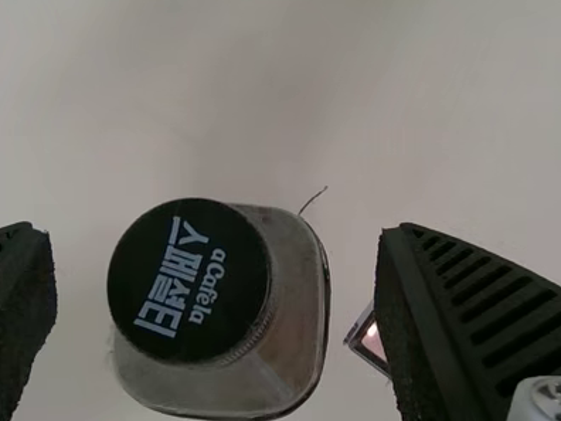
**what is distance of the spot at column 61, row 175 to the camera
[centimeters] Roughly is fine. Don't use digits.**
thirty-one centimetres

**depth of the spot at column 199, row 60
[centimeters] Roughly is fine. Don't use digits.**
thirty-three centimetres

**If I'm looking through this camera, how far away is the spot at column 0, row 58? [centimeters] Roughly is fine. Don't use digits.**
thirty-three centimetres

